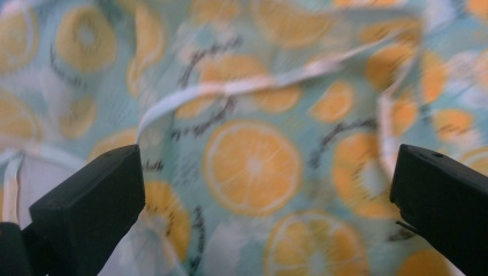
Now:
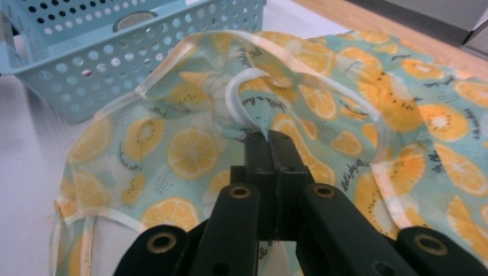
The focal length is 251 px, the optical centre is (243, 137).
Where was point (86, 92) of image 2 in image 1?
out of view
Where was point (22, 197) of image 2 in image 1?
out of view
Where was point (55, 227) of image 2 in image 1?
out of view
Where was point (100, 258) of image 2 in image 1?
hidden
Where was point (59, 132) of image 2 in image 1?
out of view
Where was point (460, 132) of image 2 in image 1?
out of view
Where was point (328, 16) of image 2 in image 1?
out of view
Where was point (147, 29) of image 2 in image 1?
out of view
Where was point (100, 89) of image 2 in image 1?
out of view
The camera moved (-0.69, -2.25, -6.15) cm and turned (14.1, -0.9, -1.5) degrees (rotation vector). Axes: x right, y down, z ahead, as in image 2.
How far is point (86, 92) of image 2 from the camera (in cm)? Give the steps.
In image 1: out of view, so can't triangulate
Depth by eye ≈ 26.2 cm
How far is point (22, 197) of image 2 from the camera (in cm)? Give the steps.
In image 1: out of view, so can't triangulate
Depth by eye ≈ 23.0 cm
